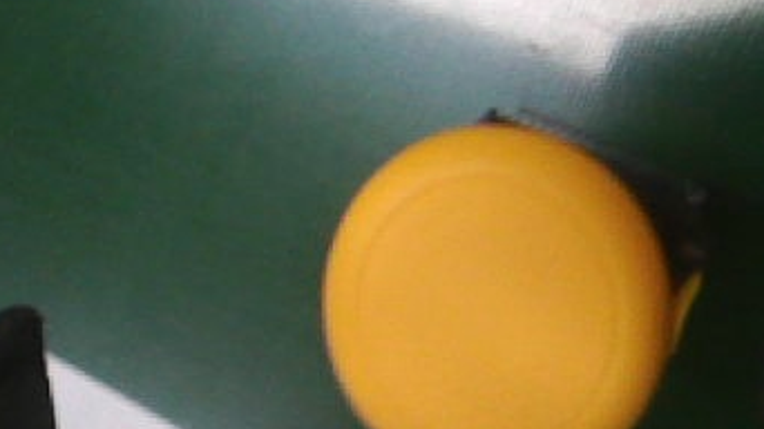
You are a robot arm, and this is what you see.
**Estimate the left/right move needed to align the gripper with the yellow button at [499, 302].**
Right: 0.008m

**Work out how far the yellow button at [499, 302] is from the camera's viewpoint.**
0.119m

